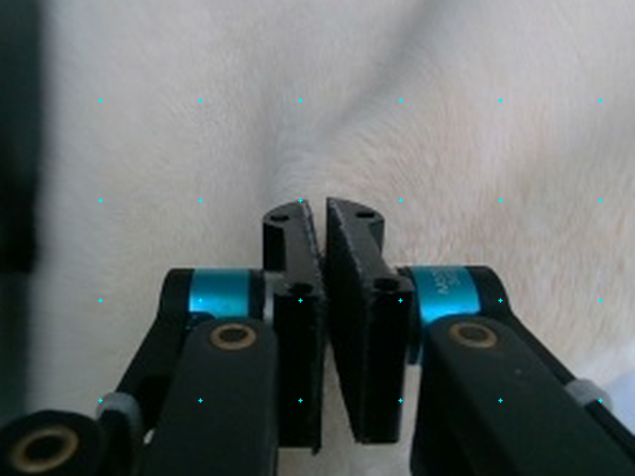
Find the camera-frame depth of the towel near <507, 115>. 6.6 in.
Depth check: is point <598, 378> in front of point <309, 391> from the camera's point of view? No.
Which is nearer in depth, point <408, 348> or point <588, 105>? Point <408, 348>.
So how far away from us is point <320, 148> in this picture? 6.3 in.
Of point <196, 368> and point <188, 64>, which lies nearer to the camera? Point <196, 368>.
